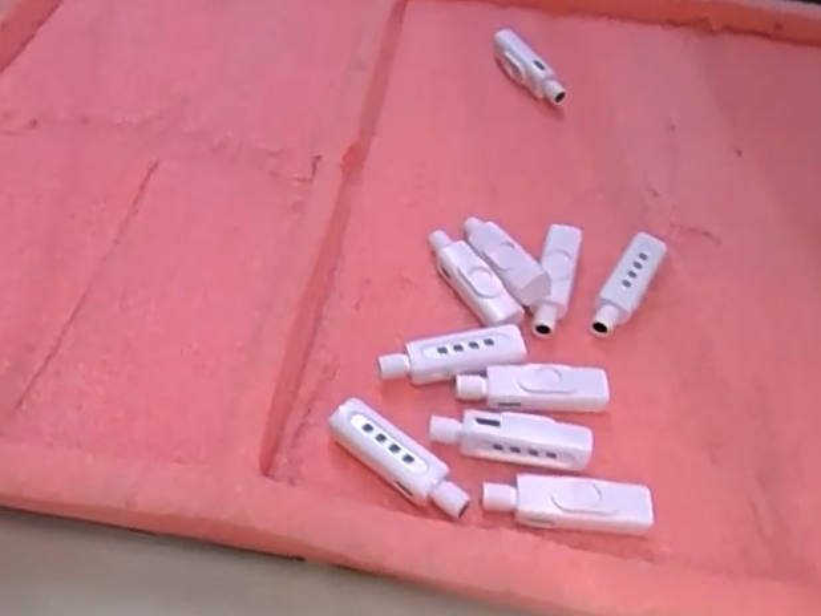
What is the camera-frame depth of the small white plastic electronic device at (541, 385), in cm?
29.5
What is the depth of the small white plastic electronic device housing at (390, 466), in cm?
27.4
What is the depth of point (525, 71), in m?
0.416
